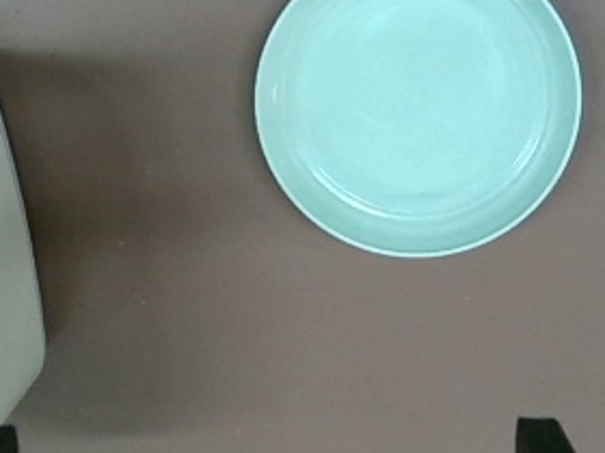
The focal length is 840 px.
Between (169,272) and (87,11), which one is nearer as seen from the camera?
(87,11)

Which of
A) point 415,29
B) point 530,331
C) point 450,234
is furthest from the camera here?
point 530,331

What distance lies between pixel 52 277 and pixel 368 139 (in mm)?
240

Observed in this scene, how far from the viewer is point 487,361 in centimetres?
59.0

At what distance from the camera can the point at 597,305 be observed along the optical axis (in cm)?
56.9

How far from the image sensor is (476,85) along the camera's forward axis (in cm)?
51.3

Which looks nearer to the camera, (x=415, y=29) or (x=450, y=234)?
(x=415, y=29)

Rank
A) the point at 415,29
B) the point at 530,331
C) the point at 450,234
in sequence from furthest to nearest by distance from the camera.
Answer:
1. the point at 530,331
2. the point at 450,234
3. the point at 415,29

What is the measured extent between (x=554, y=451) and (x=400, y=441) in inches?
19.48

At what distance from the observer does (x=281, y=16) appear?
1.626ft

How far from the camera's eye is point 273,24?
51.8 cm

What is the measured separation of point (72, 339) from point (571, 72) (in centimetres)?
38.4

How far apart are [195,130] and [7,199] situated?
125 millimetres

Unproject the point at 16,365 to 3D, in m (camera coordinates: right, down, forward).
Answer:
(-0.179, 0.085, 0.542)

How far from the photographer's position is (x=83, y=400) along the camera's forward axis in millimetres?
625

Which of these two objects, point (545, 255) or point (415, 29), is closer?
point (415, 29)

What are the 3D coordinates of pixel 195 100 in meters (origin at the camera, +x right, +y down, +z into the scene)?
(-0.069, -0.083, 0.539)

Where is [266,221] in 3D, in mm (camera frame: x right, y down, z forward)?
(-24, -5, 565)

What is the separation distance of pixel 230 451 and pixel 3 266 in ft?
0.722

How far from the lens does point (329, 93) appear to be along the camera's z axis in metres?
0.522

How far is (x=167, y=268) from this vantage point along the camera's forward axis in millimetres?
583

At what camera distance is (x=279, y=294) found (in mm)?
584

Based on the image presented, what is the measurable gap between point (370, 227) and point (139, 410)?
222 mm
